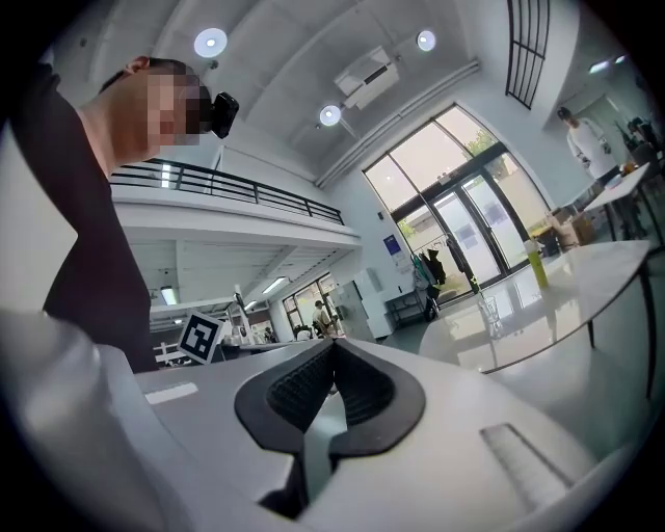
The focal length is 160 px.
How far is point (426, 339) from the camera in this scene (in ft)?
2.430

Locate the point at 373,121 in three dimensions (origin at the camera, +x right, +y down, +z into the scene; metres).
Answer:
(1.095, -4.008, 3.480)

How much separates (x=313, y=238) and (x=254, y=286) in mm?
2420

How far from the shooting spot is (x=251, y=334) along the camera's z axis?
4.612ft

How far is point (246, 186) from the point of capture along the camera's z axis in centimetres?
249.7

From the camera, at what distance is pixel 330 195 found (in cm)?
476.4

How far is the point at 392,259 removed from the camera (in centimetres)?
368.7

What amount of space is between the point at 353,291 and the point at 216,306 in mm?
3021

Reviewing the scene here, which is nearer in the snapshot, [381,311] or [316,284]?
[381,311]

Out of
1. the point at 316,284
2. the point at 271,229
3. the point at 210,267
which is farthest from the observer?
the point at 316,284

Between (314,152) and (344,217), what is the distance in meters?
2.416

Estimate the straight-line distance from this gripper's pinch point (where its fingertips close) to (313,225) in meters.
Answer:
2.875

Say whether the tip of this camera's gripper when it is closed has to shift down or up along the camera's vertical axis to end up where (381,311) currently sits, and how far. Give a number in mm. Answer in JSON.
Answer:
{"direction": "down", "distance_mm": 1044}

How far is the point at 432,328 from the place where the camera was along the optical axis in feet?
2.723

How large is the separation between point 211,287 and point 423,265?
486.3 centimetres

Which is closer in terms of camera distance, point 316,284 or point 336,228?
point 336,228

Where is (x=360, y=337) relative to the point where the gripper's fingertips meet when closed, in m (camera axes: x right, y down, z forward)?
(0.646, 1.833, 3.620)

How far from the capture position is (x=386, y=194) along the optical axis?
4.027 m

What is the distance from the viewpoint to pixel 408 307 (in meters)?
3.344

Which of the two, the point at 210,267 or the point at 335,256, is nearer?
the point at 210,267

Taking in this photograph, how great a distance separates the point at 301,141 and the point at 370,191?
255.4 cm

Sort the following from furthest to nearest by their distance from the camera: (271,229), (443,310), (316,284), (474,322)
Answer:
(316,284) → (443,310) → (271,229) → (474,322)

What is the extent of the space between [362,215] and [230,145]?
3.603m

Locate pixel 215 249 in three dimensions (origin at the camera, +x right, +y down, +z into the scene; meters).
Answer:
(-1.972, -0.212, 2.234)

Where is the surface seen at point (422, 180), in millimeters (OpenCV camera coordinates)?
(2215, -2087, 3409)

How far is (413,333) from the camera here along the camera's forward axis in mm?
2714

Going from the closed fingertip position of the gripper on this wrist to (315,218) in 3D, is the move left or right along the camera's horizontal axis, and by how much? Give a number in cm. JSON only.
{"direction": "left", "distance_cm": 37.1}
